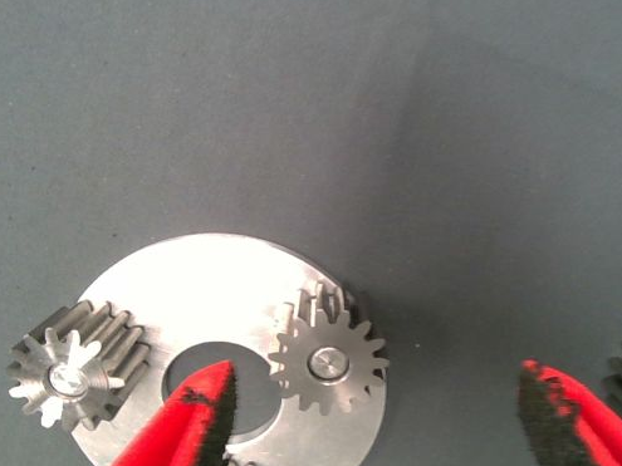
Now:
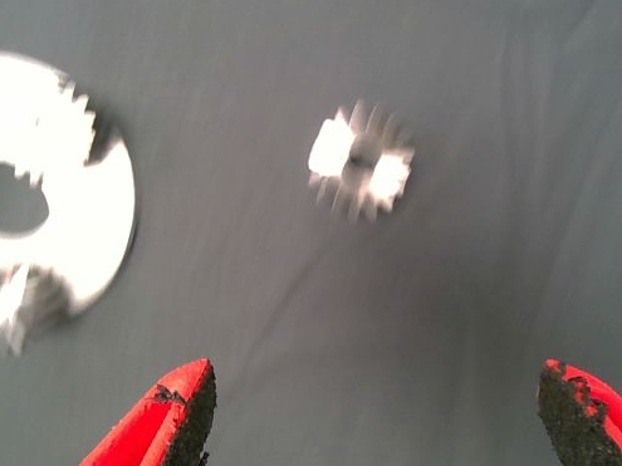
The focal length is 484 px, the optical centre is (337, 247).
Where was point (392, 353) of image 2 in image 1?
out of view
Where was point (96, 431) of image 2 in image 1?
out of view
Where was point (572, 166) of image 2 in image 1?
out of view
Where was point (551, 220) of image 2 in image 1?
out of view
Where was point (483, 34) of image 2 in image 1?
out of view
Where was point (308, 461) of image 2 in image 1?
out of view
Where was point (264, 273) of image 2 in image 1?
out of view
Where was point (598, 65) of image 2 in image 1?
out of view
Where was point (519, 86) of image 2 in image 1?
out of view
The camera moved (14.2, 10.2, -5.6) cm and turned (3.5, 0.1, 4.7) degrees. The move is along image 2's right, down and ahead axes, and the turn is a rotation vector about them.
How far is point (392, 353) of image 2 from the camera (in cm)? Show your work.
Same point in image 1: out of view, so can't triangulate
Depth by eye ≈ 29.7 cm
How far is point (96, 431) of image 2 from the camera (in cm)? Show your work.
Same point in image 1: out of view, so can't triangulate
Depth by eye ≈ 30.0 cm
